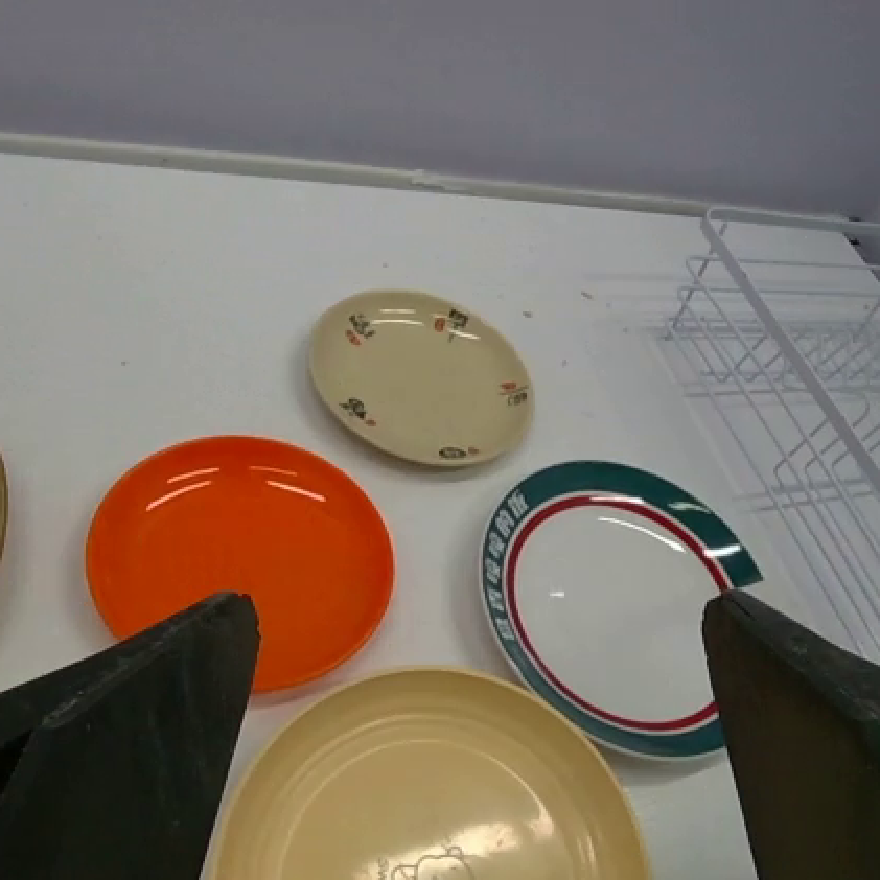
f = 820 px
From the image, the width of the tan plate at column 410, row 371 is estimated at 0.150 m.
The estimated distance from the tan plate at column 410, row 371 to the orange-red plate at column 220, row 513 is 0.170 m.
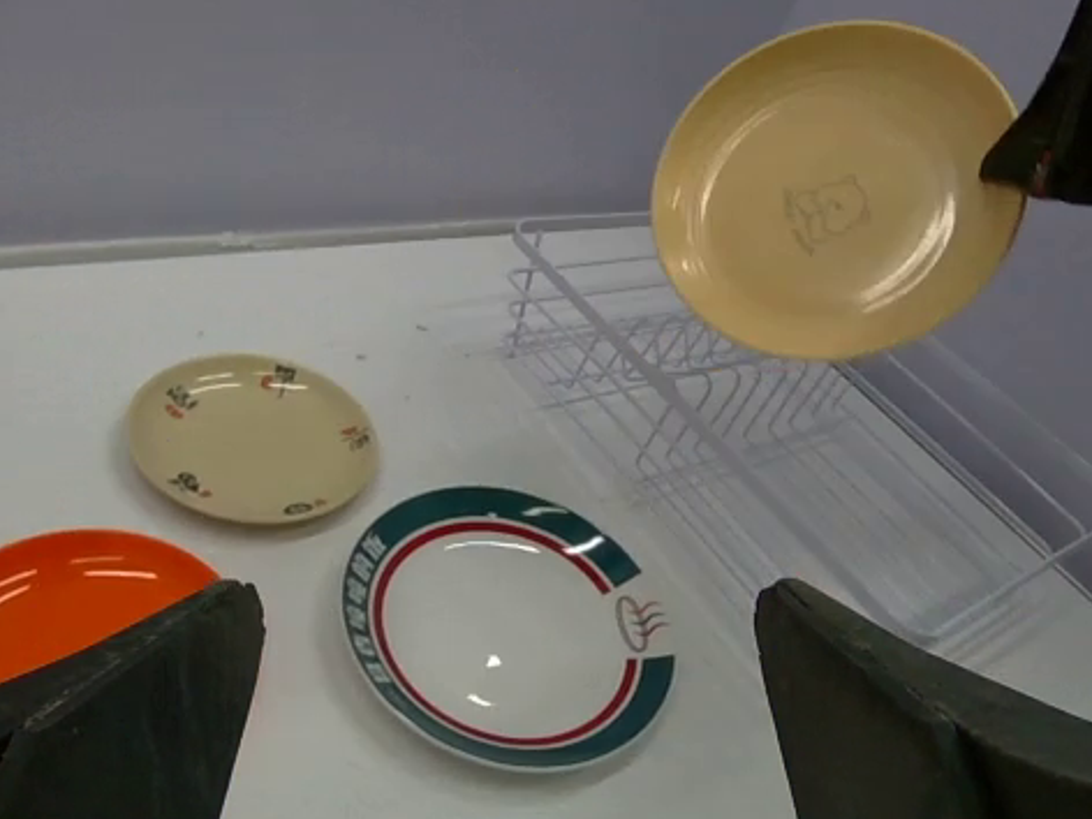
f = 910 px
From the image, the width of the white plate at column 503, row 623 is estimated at 0.193 m.
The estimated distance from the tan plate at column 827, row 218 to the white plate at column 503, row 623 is 0.295 m.
